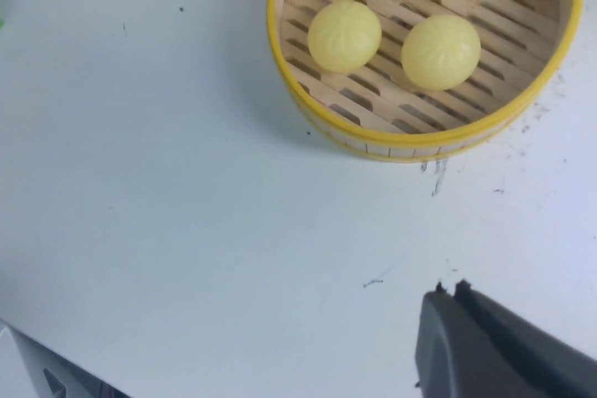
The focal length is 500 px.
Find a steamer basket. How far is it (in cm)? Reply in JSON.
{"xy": [401, 123], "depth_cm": 39.9}
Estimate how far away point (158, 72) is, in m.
0.50
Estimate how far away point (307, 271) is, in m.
0.43
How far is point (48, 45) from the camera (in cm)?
54.7
